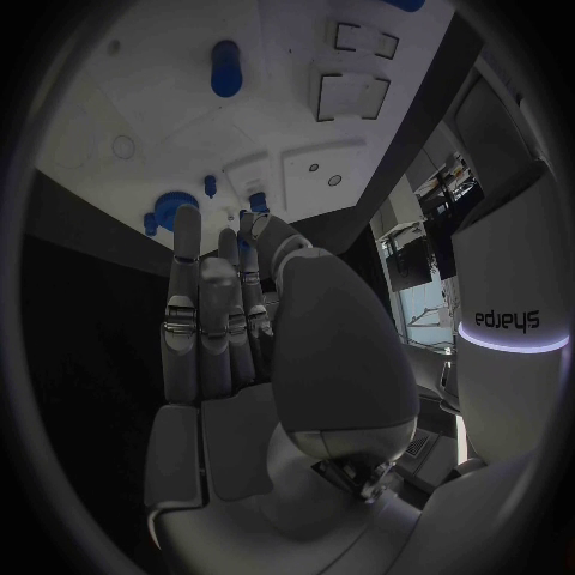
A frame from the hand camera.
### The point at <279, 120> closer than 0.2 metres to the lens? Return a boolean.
true

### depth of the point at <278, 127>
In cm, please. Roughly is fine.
13 centimetres

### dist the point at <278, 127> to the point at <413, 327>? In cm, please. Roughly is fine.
430 centimetres

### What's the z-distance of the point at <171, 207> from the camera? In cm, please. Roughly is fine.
16 centimetres

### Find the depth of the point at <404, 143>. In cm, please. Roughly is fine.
17 centimetres

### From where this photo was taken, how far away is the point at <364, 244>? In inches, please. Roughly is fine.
53 inches

